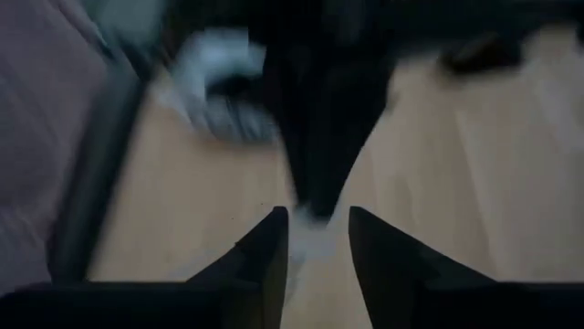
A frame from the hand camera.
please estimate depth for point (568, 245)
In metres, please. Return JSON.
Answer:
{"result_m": 0.349}
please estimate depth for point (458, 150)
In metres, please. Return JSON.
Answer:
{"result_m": 0.412}
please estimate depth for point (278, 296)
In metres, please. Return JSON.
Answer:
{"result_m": 0.078}
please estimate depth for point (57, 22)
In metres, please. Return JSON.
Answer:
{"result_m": 0.940}
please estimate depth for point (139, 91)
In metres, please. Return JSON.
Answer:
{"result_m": 0.461}
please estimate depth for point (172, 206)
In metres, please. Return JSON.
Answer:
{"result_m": 0.384}
